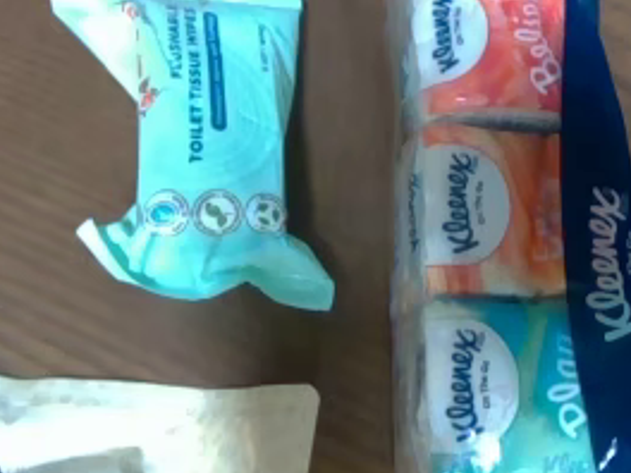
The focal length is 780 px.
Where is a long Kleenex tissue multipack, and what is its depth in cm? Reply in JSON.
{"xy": [531, 388], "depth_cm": 20.9}
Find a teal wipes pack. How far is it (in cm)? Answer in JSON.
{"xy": [197, 44], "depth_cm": 24.9}
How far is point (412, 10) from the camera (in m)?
0.248
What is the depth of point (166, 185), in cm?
23.0
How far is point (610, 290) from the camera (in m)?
0.219
